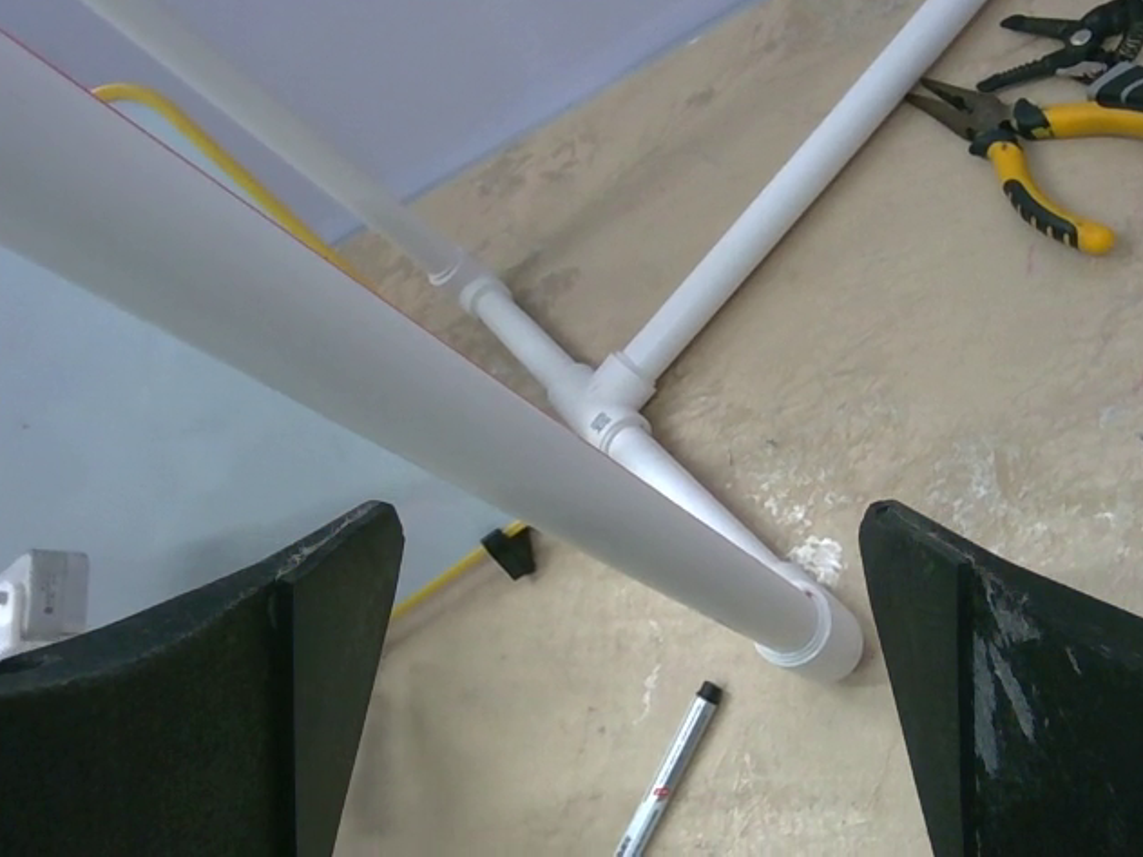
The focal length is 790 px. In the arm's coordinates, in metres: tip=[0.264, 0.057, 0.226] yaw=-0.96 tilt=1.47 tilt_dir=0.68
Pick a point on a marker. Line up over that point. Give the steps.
Marker: at (680, 752)
Where the gripper would land: (966, 778)
Gap right in the image: about -0.117 m
Gap up in the image: about 0.026 m
Image right, in the arm's axes = (cos(yaw), sin(yaw)) = (cos(-0.96), sin(-0.96)) = (0.574, -0.819)
Image up, in the arm's axes = (-sin(yaw), cos(yaw)) = (0.819, 0.574)
Move = gap right * image right + gap up * image up = -0.117 * (0.574, -0.819) + 0.026 * (0.819, 0.574) = (-0.046, 0.111) m
Target = tip + move = (0.264, 0.057) + (-0.046, 0.111) = (0.218, 0.168) m
Distance to move = sqrt((-0.046)^2 + 0.111^2) = 0.120 m
Lined up before the move (within 0.02 m)? 0.120 >= 0.02, so no
